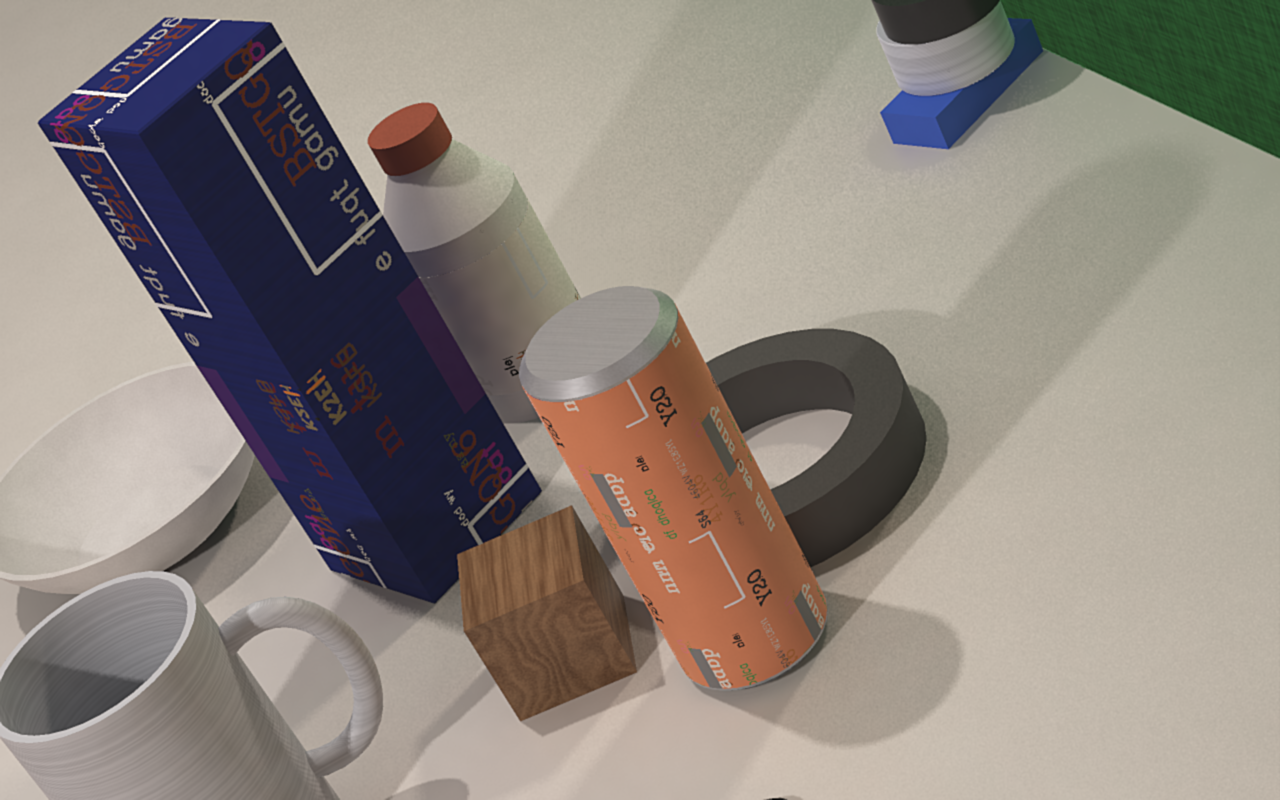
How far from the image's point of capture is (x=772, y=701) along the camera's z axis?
2.572 ft

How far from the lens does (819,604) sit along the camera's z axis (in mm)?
794

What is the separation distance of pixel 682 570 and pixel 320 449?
175mm

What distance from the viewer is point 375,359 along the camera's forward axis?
870 millimetres

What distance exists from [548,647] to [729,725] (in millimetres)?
71

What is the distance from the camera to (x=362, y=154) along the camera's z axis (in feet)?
4.089

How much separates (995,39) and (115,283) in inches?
19.33

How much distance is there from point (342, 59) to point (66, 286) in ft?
0.673

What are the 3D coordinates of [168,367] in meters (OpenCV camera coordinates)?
(-0.206, -0.014, 1.065)

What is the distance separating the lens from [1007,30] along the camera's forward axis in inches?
39.84

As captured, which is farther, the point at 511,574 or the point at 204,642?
the point at 511,574

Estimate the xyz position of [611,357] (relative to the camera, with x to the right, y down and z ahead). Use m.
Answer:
(-0.008, -0.013, 0.725)

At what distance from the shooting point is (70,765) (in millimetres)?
750

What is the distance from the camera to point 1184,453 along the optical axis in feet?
2.606

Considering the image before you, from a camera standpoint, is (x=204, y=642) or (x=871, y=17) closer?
(x=204, y=642)

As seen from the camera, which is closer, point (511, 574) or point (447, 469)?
point (511, 574)

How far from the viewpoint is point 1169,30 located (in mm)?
1296
